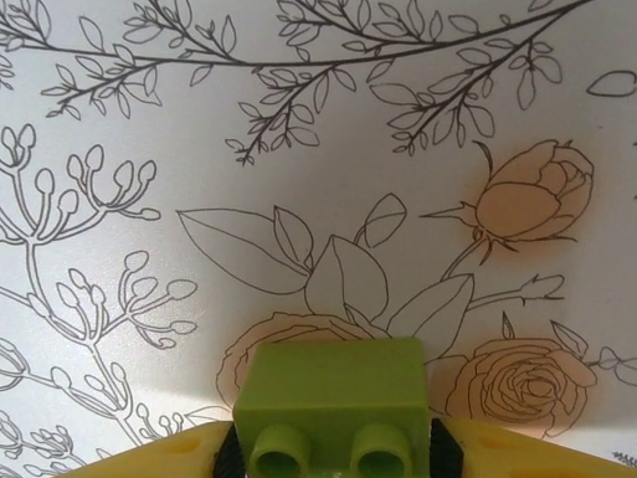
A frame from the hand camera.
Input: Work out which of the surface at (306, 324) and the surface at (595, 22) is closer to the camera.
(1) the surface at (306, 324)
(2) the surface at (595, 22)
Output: (2)
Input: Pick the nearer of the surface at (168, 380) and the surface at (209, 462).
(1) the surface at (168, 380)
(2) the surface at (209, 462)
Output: (2)
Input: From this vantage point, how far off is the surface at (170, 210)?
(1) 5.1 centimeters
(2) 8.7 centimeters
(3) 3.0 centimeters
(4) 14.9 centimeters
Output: (2)
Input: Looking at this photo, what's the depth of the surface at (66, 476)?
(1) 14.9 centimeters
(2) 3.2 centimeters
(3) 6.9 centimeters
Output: (3)
